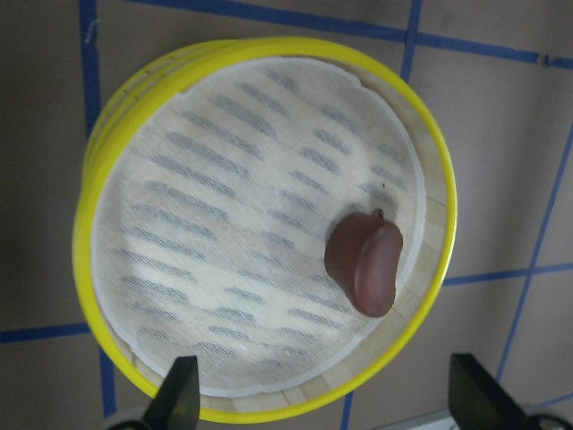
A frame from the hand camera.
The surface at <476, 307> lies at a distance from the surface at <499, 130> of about 213 millimetres.
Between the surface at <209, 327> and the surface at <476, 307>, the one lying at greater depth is the surface at <476, 307>.
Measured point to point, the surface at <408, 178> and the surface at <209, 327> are 162 millimetres apart.
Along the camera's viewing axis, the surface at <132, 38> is 270 millimetres out.
